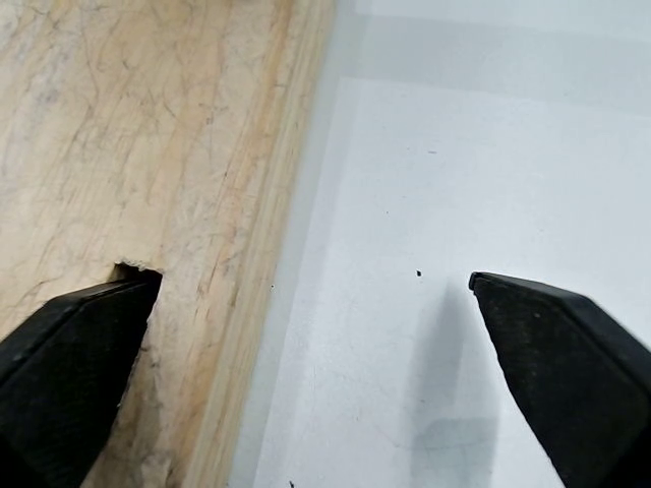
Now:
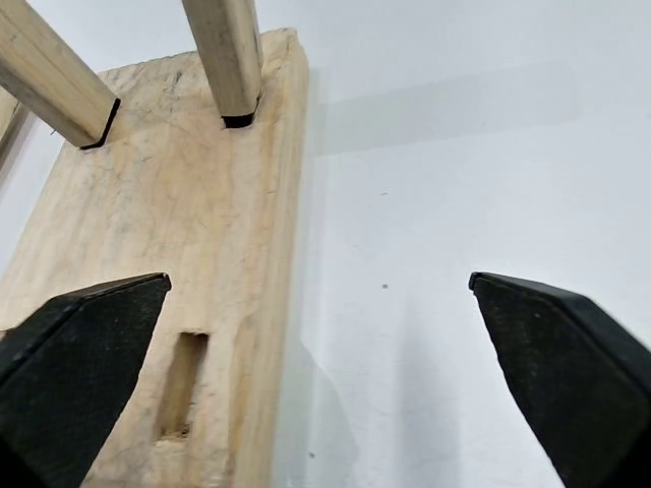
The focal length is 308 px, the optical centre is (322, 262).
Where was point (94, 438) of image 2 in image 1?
on the gripper
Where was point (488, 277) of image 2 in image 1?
on the gripper
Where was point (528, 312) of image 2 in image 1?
on the gripper
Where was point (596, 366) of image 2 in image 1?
on the gripper
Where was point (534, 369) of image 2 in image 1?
on the gripper
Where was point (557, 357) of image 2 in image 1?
on the gripper
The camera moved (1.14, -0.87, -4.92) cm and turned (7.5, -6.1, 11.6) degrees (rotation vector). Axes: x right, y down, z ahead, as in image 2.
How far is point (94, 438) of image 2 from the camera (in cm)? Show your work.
In image 1: it moves with the camera, so can't triangulate
Depth ~ 6.7 cm
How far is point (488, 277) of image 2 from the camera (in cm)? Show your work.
In image 1: it moves with the camera, so can't triangulate
Depth ~ 8.6 cm
